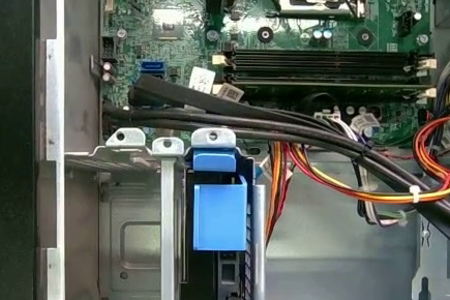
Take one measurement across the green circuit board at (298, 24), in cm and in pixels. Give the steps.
True size ≈ 24.6 cm
Edge pixels: (101, 24), (429, 24)
Size in pixels = 429 - 101 = 328 px
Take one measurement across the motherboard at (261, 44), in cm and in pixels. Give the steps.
True size ≈ 24.5 cm
Edge pixels: (101, 44), (430, 44)
Size in pixels = 430 - 101 = 329 px
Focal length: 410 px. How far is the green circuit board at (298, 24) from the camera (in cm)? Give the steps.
Distance from the camera = focal length * true size / size in pixels = 410 * 24.6 / 328 = 30.8 cm
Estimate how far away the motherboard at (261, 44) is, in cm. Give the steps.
Distance from the camera = focal length * true size / size in pixels = 410 * 24.5 / 329 = 30.5 cm
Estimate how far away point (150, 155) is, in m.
0.171
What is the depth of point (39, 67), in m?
0.145
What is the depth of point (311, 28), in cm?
30.4
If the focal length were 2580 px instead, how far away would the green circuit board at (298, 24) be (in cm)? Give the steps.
Distance from the camera = focal length * true size / size in pixels = 2580 * 24.6 / 328 = 193.5 cm
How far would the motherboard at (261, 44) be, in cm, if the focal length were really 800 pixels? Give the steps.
Distance from the camera = focal length * true size / size in pixels = 800 * 24.5 / 329 = 59.6 cm
